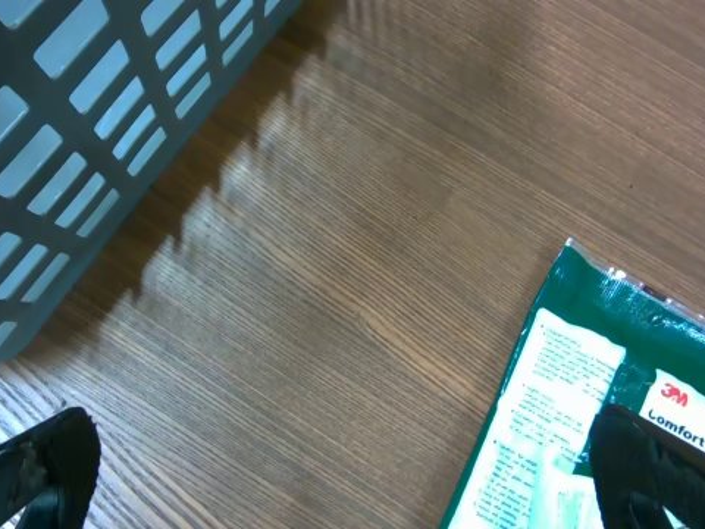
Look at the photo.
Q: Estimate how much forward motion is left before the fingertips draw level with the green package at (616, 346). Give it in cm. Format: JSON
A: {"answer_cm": 14.7}
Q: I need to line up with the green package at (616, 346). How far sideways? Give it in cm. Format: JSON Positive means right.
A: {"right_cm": 15.0}
